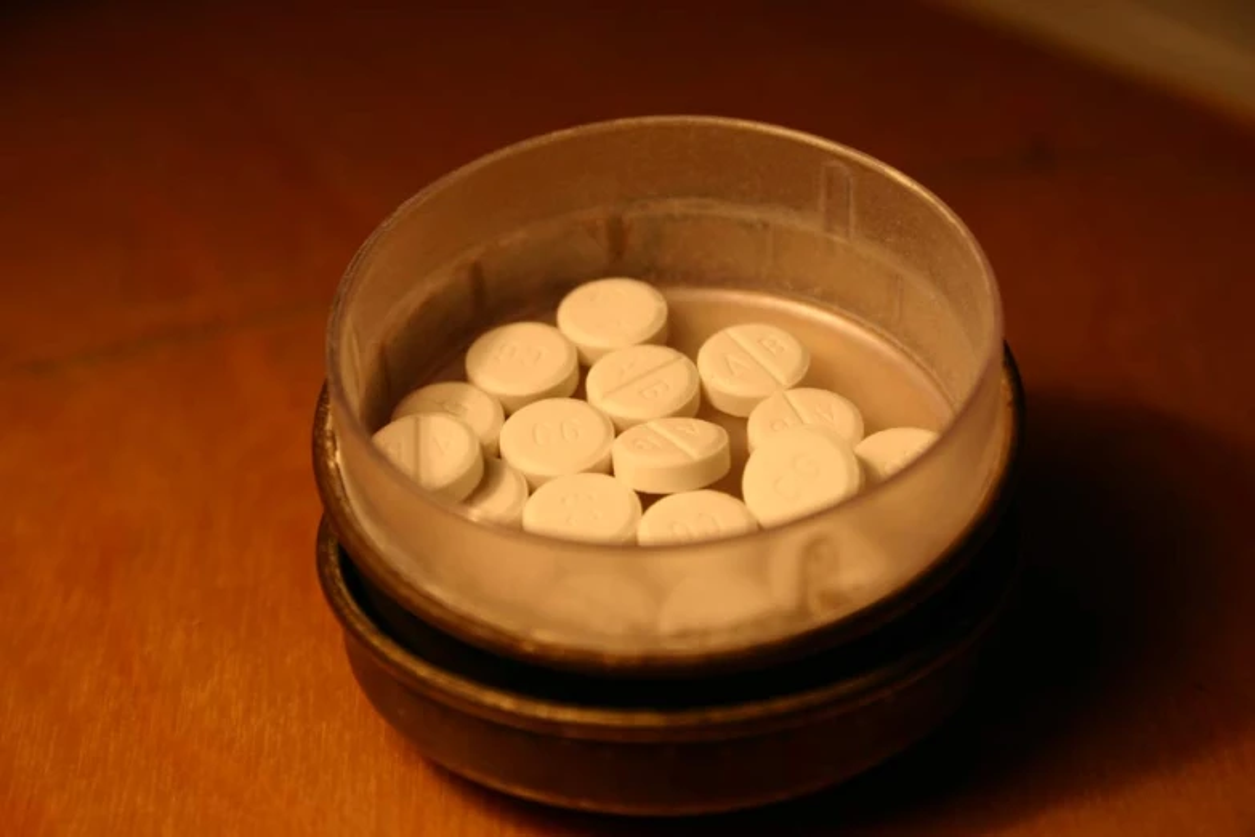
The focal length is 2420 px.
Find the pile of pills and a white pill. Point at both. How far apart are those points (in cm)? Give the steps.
Pile of pills: pixel (635, 428), depth ~ 17.4 cm
White pill: pixel (584, 509), depth ~ 16.6 cm
Offset in the image plane ~ 0.7 cm
Depth offset = 17.4 - 16.6 = 0.8 cm
Distance = sqrt(offset in the image plane**2 + depth offset**2) = sqrt(0.7**2 + 0.8**2) = 1.1 cm
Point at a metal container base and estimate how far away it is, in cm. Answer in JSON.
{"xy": [669, 714], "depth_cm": 15.1}
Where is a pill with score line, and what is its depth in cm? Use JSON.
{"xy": [672, 456], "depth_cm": 17.0}
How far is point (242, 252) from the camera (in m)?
0.221
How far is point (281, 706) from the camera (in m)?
0.177
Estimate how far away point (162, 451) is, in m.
0.199
